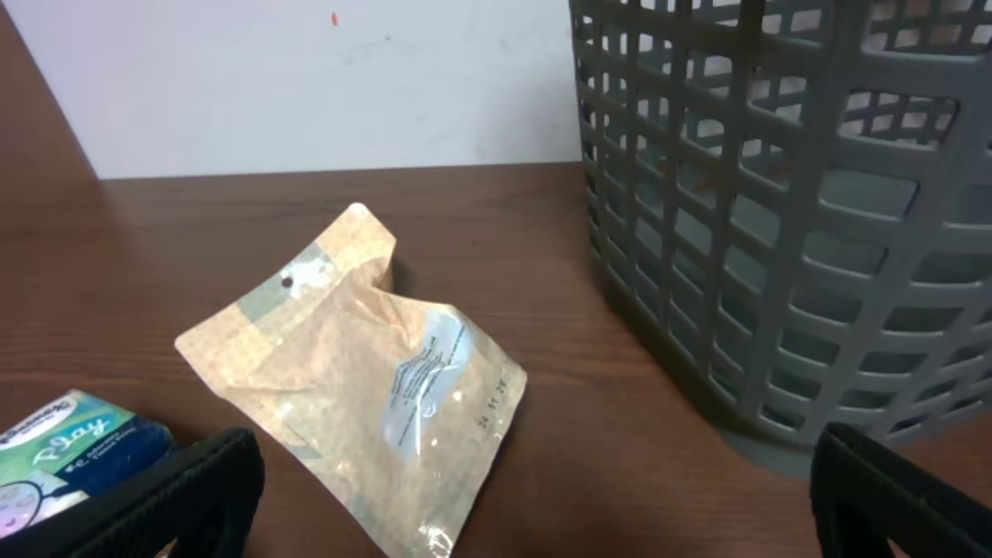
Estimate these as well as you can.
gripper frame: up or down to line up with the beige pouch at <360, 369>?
Down.
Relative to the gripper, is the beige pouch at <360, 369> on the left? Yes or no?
Yes.
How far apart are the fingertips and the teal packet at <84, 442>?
23.1 cm.
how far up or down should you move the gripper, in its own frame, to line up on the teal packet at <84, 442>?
Down 9.3 cm.
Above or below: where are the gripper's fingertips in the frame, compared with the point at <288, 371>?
Below.
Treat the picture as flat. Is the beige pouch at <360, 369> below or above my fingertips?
Above.
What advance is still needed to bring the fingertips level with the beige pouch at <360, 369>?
15.8 cm.
